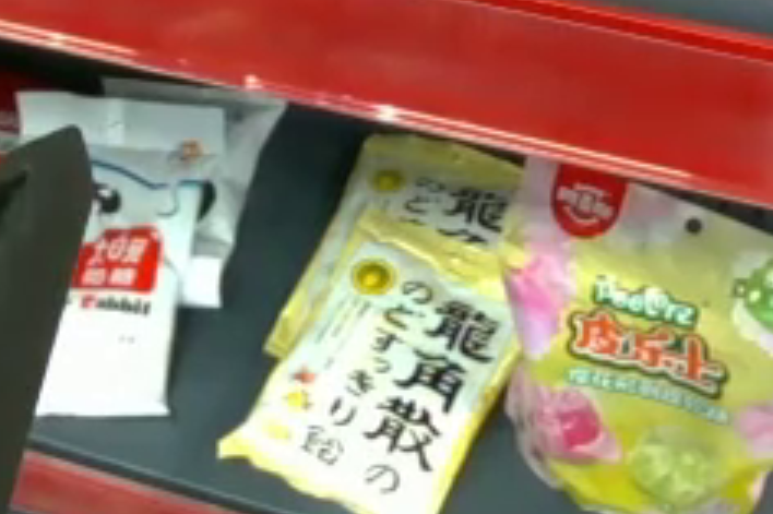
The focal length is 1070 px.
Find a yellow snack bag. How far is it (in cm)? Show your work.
Location: (365, 420)
Opposite edges: (321, 496), (453, 237)
Size in the image = sqrt((453 - 321)**2 + (496 - 237)**2) = 291 px
Physical size ~ 18.4 cm
Distance from the camera = focal length * physical size / size in the image = 1070 * 18.4 / 291 = 67.7 cm
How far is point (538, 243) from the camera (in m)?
0.544
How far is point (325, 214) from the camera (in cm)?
76.6
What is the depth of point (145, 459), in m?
0.648
